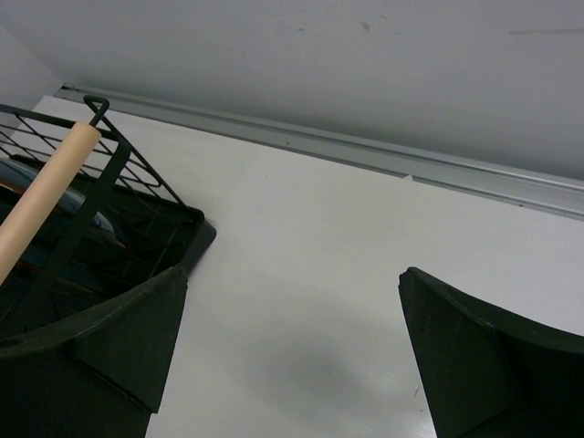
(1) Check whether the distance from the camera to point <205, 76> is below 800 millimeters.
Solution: Yes
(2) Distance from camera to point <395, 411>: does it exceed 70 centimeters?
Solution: No
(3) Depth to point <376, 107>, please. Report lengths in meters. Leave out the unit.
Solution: 0.451
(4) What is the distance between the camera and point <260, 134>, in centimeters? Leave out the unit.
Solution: 54.5
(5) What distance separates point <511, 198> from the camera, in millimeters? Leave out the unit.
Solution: 395
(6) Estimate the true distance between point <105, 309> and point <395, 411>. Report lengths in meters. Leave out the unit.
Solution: 0.301
